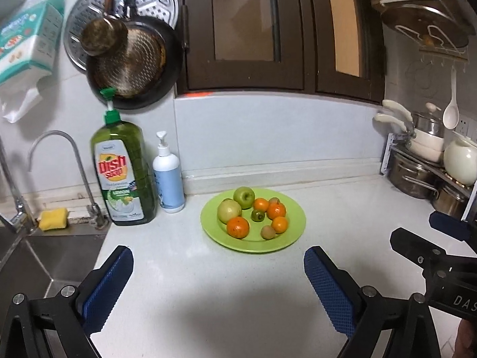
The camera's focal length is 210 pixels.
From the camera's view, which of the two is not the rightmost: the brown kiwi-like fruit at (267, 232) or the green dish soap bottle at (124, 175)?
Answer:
the green dish soap bottle
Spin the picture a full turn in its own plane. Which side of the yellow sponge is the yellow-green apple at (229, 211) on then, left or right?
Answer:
right
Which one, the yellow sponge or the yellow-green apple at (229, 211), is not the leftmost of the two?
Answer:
the yellow-green apple
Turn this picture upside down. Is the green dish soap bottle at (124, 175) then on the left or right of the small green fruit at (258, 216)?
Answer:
right
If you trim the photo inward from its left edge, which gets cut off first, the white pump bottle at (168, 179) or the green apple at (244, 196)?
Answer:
the white pump bottle
